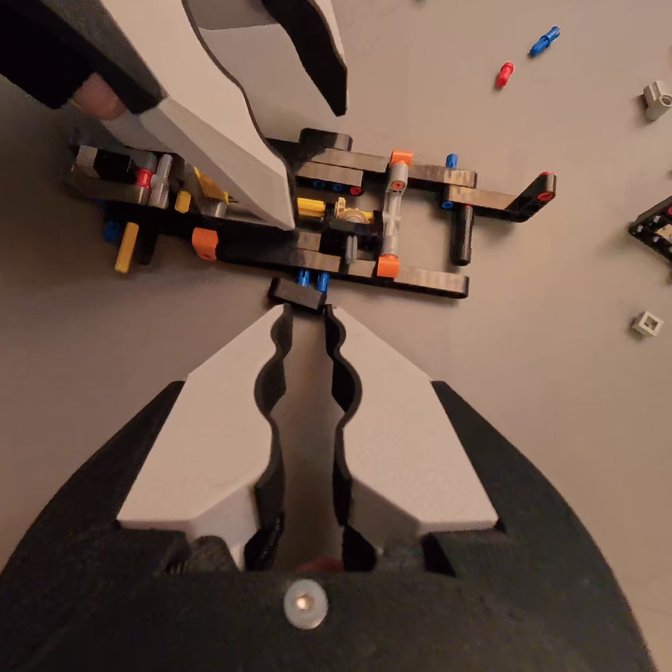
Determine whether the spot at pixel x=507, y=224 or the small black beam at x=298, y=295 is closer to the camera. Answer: The small black beam at x=298, y=295.
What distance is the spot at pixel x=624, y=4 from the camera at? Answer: Around 21.4 cm.
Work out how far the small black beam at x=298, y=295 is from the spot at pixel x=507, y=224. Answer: Around 10.1 cm.
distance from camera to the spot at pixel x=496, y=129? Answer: Around 18.8 cm.
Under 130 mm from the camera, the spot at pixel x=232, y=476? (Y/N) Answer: Y.
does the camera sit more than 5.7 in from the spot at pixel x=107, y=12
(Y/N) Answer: N.
